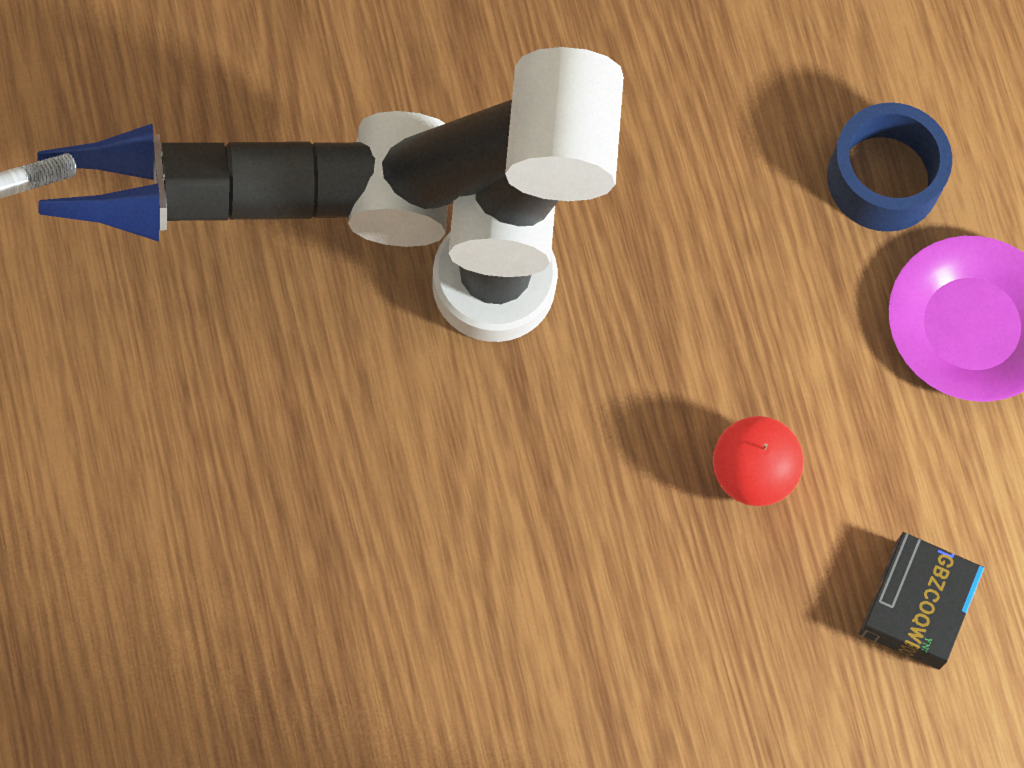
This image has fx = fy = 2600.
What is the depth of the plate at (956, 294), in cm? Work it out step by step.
Physical size ≈ 13.9 cm
Edge pixels: (956, 237), (956, 397)
Apparent size = 397 - 237 = 160 px
Depth = focal length * physical size / apparent size = 2600 * 13.9 / 160 = 225.9 cm
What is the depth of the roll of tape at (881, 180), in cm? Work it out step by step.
Physical size ≈ 10.7 cm
Edge pixels: (860, 224), (917, 109)
Apparent size = sqrt((917 - 860)^2 + (224 - 109)^2) = 128 px
Depth = focal length * physical size / apparent size = 2600 * 10.7 / 128 = 217.3 cm
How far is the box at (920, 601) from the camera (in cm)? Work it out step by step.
Physical size ≈ 8.9 cm
Edge pixels: (900, 652), (942, 549)
Apparent size = sqrt((942 - 900)^2 + (652 - 549)^2) = 111 px
Depth = focal length * physical size / apparent size = 2600 * 8.9 / 111 = 208.5 cm
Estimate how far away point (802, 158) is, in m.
2.201
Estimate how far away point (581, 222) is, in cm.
217.2
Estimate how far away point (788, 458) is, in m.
2.050
